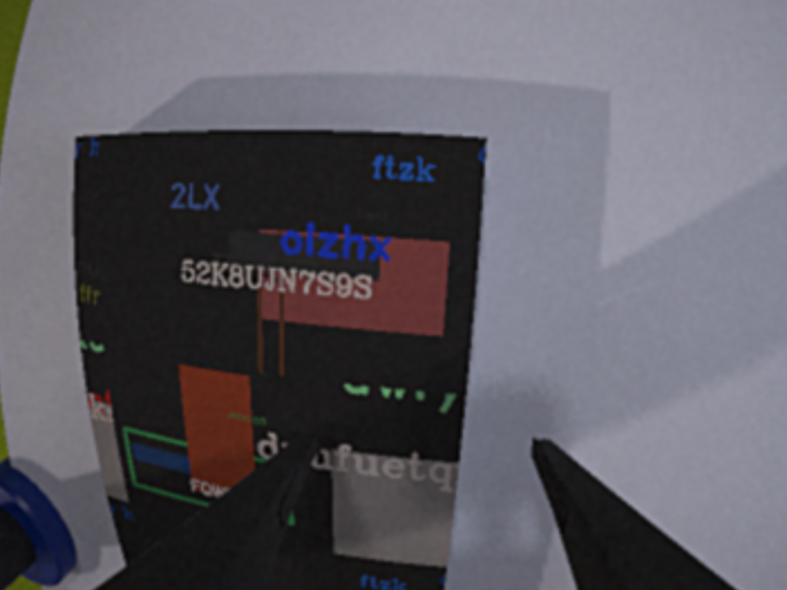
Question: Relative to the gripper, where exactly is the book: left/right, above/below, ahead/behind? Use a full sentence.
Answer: The fingertips will meet the book after a gripper-frame move of 0.050 m left, 0.027 m up and 0.022 m forward.

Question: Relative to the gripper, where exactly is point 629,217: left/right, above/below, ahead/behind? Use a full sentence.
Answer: The fingertips will meet point 629,217 after a gripper-frame move of 0.078 m right, 0.070 m up and 0.041 m forward.

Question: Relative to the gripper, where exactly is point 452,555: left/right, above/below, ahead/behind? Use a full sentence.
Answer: The fingertips will meet point 452,555 after a gripper-frame move of 0.013 m right, 0.085 m down and 0.048 m forward.

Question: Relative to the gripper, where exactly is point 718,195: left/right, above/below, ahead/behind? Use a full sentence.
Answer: The fingertips will meet point 718,195 after a gripper-frame move of 0.117 m right, 0.081 m up and 0.038 m forward.

